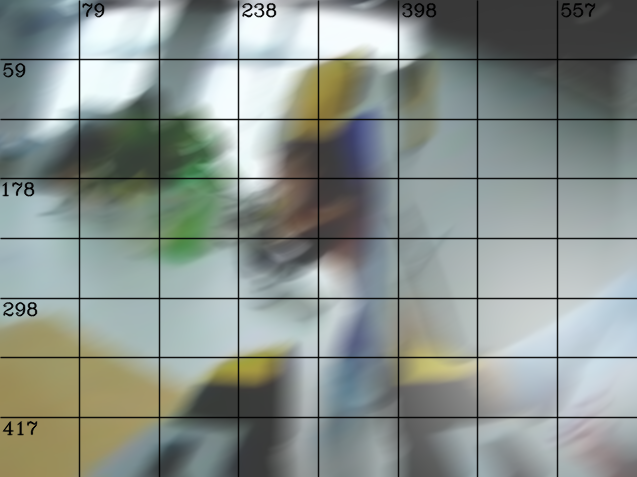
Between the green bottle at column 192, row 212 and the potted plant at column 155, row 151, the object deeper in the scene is the potted plant.
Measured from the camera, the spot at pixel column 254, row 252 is 74 cm away.
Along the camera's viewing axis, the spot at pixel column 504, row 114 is 215 cm out.
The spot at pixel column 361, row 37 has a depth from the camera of 226 cm.
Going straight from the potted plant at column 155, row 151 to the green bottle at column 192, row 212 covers 26 cm.
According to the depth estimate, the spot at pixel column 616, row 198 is 201 cm from the camera.
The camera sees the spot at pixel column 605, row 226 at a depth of 205 cm.
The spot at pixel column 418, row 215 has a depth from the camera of 230 cm.
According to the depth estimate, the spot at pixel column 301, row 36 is 232 cm from the camera.
